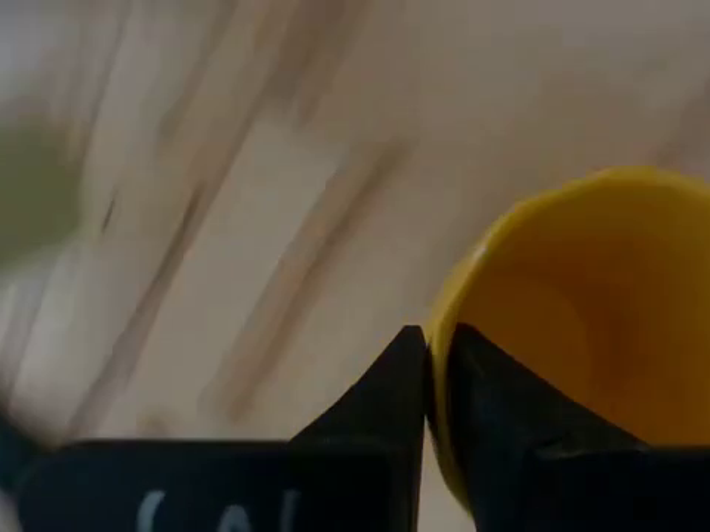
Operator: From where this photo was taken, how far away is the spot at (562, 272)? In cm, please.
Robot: ~13.8 cm
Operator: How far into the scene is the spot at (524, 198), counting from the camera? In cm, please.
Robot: ~18.1 cm
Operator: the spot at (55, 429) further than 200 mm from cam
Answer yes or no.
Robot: yes
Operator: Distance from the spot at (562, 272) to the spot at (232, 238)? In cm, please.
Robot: ~15.7 cm
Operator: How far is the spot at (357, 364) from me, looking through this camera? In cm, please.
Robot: ~24.1 cm
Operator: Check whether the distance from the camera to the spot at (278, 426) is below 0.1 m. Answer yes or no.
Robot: no
